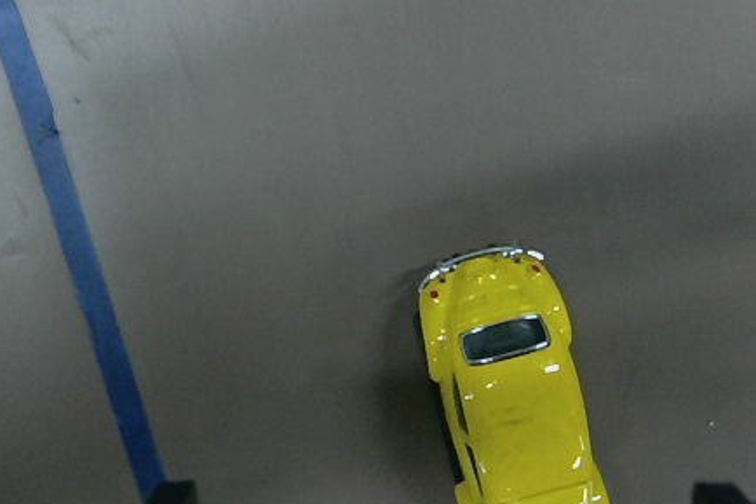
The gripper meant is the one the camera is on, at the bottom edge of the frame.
(1) What is the projected distance from the fingertips to the car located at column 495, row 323 along the approach direction?
(A) 9 centimetres (B) 5 centimetres (C) 2 centimetres (D) 3 centimetres
Solution: A
(2) To center the gripper on the car, go left or right?
(A) right (B) left
Solution: A
(3) Determine, in the wrist camera frame, whether the TCP must shift up or down to point straight at the car.
(A) down (B) up
Solution: B
